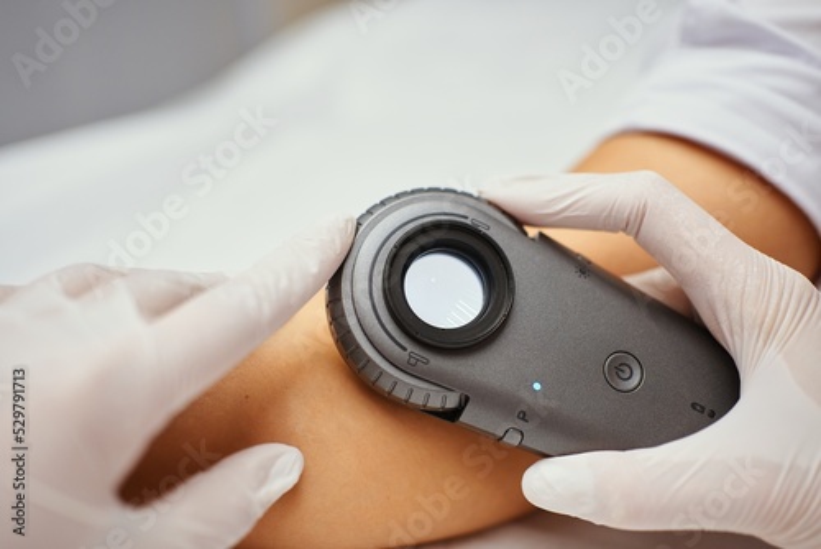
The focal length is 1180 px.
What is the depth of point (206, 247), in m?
0.437
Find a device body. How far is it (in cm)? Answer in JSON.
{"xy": [518, 334], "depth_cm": 30.9}
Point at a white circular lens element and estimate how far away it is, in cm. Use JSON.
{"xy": [444, 290], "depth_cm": 31.4}
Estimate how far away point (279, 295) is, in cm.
30.5
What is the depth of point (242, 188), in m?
0.460
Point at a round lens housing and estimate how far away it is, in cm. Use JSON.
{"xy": [447, 285], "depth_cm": 31.5}
